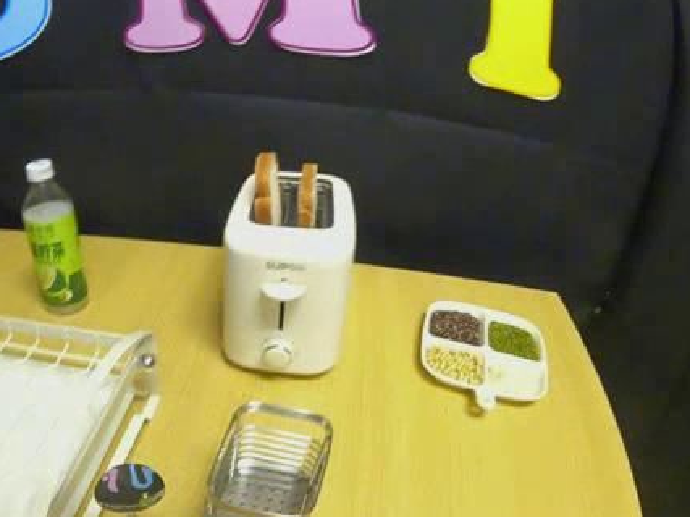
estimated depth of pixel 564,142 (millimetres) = 810
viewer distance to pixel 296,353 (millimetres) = 492
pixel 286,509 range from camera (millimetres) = 347
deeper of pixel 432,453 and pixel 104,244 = pixel 104,244
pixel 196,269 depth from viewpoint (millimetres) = 676
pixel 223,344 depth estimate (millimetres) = 519
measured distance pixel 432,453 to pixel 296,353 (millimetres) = 167
